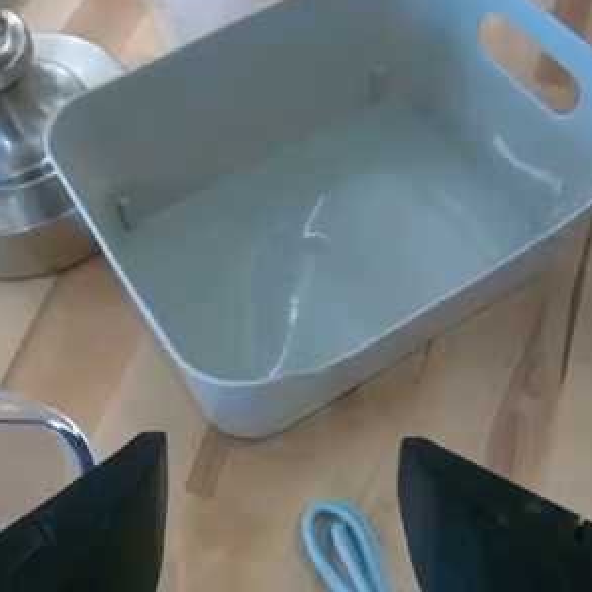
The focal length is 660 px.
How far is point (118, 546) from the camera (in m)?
0.077
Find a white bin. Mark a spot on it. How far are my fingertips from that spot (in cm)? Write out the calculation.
Where the fingertips would meet: at (284, 464), depth ≈ 11.0 cm
White bin: at (328, 180), depth ≈ 32.1 cm
Forward = object depth - fingertip depth = 32.1 - 11.0 = 21.1 cm
Right of the fingertips ≈ 4.1 cm
Down from the fingertips ≈ -10.2 cm
Straight-line distance = √(forward² + right² + down²) = √(21.1² + 4.1² + (-10.2)²) = 23.8 cm
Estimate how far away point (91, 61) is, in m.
0.323
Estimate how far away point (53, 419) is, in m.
0.280
